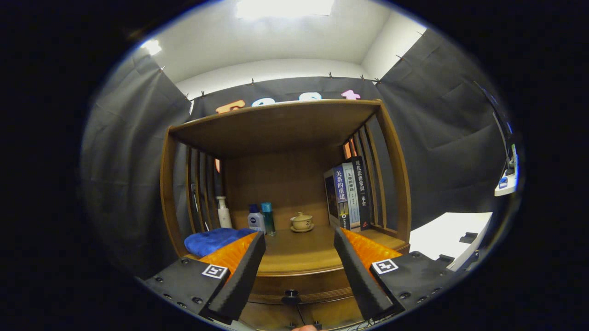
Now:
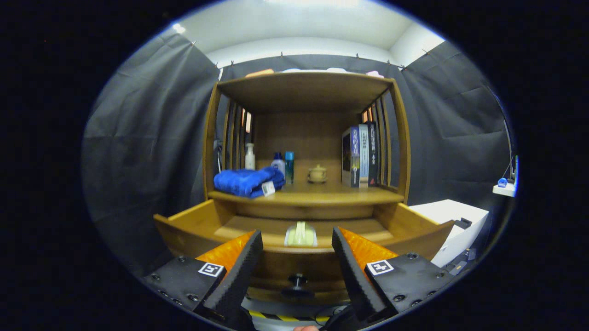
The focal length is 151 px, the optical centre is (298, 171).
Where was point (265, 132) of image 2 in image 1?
[237, 180]
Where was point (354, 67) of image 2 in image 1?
[328, 89]
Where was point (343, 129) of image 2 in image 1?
[324, 169]
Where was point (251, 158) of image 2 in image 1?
[224, 212]
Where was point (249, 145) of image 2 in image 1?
[220, 198]
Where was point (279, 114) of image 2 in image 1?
[250, 156]
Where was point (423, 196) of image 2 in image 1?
[420, 217]
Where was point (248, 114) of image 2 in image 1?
[215, 160]
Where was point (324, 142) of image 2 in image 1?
[304, 185]
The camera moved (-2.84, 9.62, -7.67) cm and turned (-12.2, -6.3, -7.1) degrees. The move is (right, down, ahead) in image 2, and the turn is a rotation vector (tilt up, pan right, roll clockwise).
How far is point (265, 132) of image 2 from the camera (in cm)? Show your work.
Same point in image 1: (237, 180)
Lens distortion: too large to triangulate
Estimated depth ≈ 71.0 cm
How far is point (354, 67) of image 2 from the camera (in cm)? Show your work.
Same point in image 1: (328, 89)
Lens distortion: too large to triangulate
Estimated depth ≈ 104.8 cm
